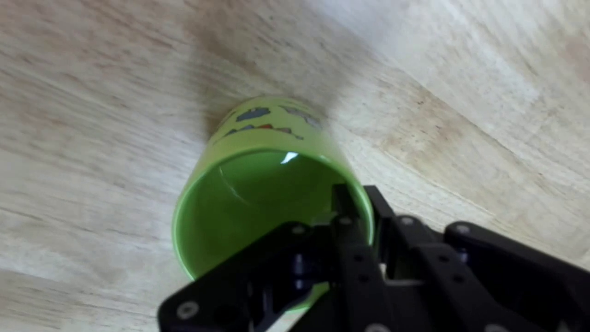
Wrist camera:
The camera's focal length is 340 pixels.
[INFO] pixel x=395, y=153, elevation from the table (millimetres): 0
